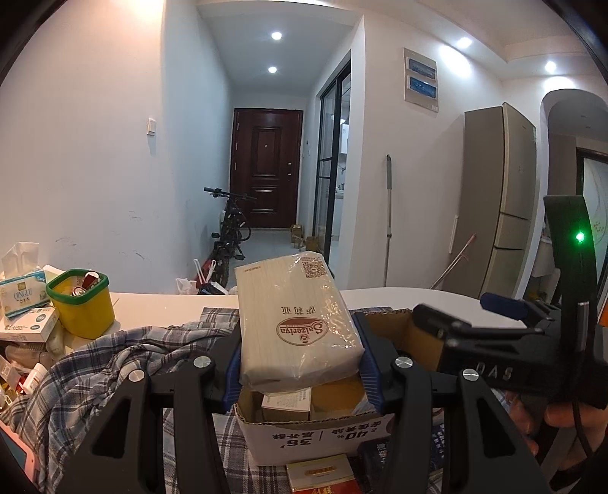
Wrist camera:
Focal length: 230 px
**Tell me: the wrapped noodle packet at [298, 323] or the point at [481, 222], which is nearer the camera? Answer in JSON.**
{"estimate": "wrapped noodle packet at [298, 323]"}

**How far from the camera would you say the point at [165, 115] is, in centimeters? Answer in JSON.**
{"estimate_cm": 104.5}

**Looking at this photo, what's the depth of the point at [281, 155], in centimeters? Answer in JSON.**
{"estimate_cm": 373.0}

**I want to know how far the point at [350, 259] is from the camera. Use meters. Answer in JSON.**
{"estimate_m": 1.622}

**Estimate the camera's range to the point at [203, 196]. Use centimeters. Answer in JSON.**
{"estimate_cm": 219.3}

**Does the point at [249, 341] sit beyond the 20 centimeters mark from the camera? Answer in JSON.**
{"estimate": false}

